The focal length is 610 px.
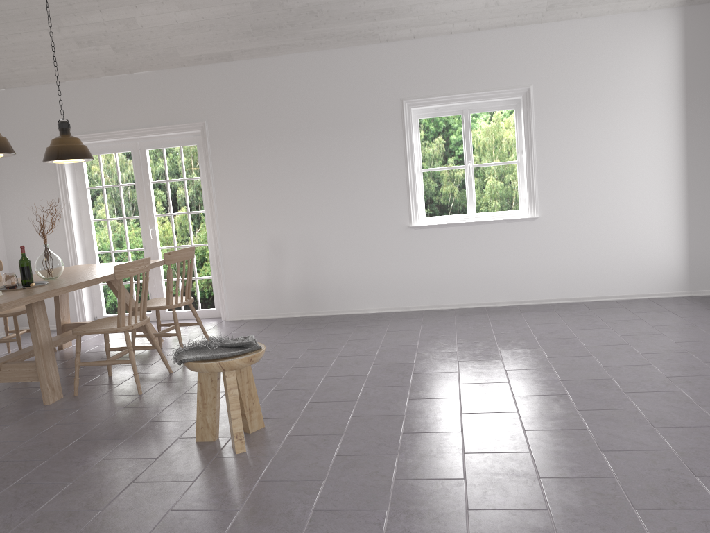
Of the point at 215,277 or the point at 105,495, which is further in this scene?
the point at 215,277

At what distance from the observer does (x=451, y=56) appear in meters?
5.86

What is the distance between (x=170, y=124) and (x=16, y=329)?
97.3 inches

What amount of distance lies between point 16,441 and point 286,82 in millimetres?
4041

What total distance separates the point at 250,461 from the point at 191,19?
172 inches

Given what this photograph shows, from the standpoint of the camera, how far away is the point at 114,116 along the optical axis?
21.1 feet

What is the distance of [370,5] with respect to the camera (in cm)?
555

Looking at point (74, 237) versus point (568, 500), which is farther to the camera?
point (74, 237)

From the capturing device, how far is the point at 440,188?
20.5 feet

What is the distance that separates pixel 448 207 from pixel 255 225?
1996 millimetres

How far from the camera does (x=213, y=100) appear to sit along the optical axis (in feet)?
20.5

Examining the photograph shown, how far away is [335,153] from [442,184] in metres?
1.12

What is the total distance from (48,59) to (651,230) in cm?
614

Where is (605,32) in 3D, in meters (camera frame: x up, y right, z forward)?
(2.14, 2.30, 5.63)

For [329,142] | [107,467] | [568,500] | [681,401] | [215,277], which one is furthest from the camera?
[215,277]

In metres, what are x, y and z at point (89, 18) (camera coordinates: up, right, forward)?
(2.31, -2.48, 5.73)

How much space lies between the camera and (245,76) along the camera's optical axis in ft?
20.2

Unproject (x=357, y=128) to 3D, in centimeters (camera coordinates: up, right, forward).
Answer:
(137, 2, 608)

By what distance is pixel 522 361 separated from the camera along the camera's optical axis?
419 centimetres

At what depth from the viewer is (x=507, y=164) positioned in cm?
610

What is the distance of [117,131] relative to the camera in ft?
21.1

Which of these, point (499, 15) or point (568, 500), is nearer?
point (568, 500)

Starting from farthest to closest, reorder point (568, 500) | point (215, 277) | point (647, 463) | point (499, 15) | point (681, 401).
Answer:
point (215, 277)
point (499, 15)
point (681, 401)
point (647, 463)
point (568, 500)
